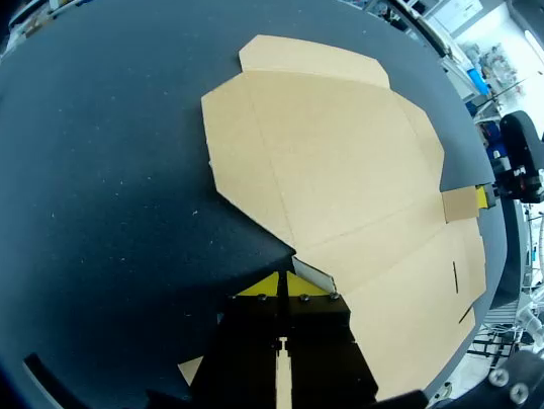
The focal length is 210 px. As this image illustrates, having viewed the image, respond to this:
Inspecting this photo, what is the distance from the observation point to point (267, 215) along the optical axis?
12.5 centimetres

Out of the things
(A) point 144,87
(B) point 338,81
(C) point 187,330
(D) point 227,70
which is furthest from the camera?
(B) point 338,81

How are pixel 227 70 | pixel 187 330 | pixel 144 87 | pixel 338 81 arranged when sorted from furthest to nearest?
pixel 338 81, pixel 227 70, pixel 144 87, pixel 187 330

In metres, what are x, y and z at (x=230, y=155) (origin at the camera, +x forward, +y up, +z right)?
(0.126, 0.030, -0.026)

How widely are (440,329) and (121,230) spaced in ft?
1.005

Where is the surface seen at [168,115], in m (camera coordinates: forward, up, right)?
(0.120, 0.058, -0.069)

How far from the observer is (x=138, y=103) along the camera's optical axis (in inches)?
4.53

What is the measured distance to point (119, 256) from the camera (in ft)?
0.309

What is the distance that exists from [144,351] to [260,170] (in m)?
0.134

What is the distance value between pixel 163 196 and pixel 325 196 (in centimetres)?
10.2

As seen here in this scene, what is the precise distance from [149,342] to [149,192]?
8.7cm

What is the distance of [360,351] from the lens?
55 mm

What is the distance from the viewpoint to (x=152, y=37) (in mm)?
129

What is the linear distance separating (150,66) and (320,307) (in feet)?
0.640

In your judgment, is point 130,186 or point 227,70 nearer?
point 130,186

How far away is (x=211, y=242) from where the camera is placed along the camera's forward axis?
0.113 meters

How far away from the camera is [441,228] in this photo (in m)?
0.180

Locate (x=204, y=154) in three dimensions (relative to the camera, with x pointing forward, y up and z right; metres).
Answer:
(0.123, 0.030, -0.041)

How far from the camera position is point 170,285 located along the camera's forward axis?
100mm

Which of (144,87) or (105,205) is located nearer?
(105,205)

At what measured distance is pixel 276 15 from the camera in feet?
0.605

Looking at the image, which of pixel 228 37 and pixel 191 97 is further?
pixel 228 37

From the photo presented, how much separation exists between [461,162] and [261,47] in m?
0.343
